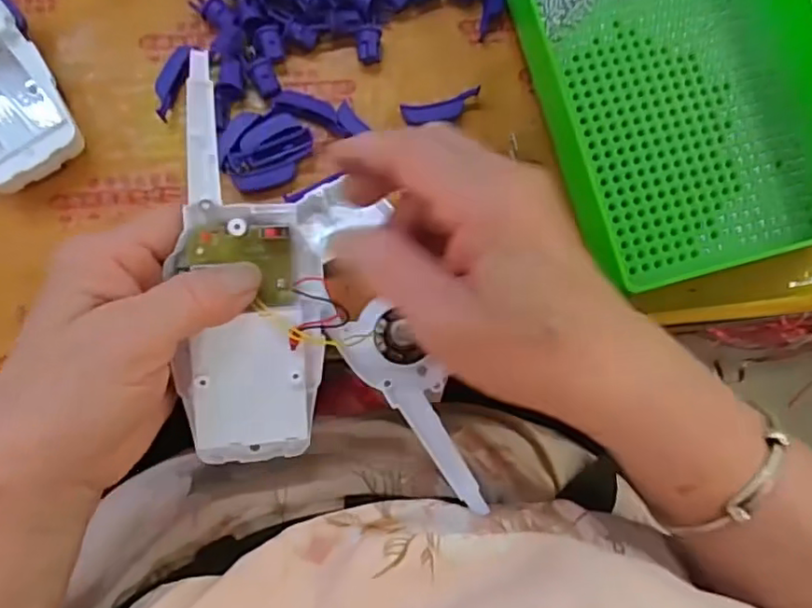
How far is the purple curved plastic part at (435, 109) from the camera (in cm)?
33.0
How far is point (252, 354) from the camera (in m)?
0.249
